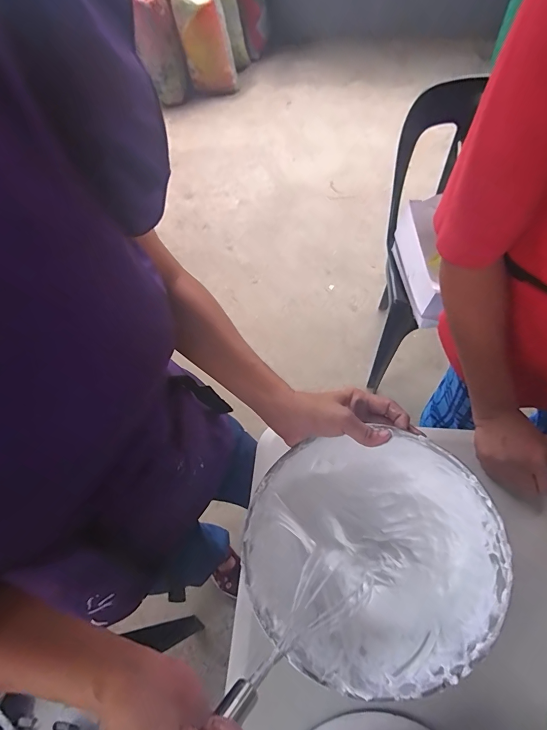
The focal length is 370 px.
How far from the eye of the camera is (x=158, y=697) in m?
0.212

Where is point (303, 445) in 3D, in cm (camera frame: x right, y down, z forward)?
(3.1, 8.1, 36.8)

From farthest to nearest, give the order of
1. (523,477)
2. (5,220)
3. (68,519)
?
(523,477), (68,519), (5,220)

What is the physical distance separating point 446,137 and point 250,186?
1.064 meters

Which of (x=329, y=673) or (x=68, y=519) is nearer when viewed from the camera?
(x=68, y=519)

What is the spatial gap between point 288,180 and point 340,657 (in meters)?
2.007

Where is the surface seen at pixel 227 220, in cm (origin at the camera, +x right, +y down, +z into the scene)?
(-21.5, -68.0, 185.6)

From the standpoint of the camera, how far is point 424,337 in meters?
1.428

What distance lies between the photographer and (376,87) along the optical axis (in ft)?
7.364

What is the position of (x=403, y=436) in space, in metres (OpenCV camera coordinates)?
(0.128, 0.071, 0.358)

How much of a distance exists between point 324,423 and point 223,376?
0.116 metres

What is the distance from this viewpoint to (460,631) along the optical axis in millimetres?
330

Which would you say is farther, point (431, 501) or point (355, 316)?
point (355, 316)

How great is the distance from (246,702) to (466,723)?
0.272 meters

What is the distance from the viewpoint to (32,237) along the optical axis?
208 mm

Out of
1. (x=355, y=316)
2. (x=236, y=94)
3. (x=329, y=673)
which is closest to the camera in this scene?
(x=329, y=673)

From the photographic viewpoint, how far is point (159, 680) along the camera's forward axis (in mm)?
222

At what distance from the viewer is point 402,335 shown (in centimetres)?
105.0

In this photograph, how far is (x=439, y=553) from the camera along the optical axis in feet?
1.214

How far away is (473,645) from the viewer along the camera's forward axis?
0.309 m

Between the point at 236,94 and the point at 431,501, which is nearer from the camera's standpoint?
the point at 431,501

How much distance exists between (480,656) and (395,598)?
3.55 inches

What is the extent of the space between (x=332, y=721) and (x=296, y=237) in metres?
1.672
